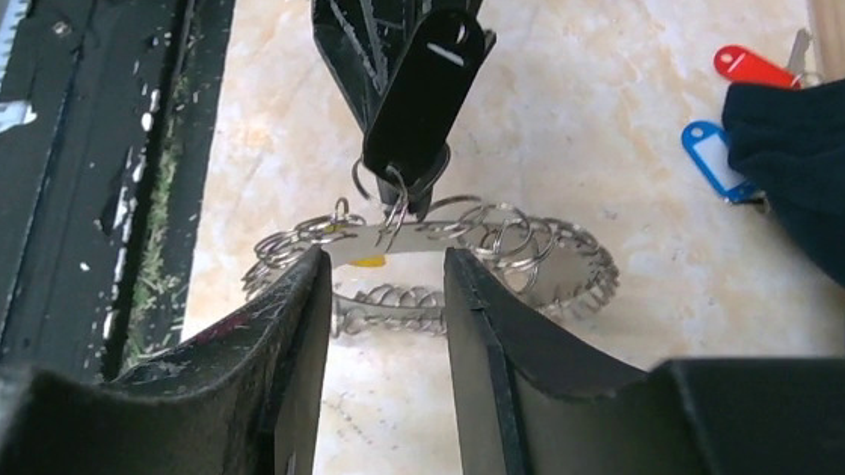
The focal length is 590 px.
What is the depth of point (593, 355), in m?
0.08
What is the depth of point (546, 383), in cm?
6.7
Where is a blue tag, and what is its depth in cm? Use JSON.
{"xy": [702, 137], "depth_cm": 32.0}
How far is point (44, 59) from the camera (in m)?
0.39
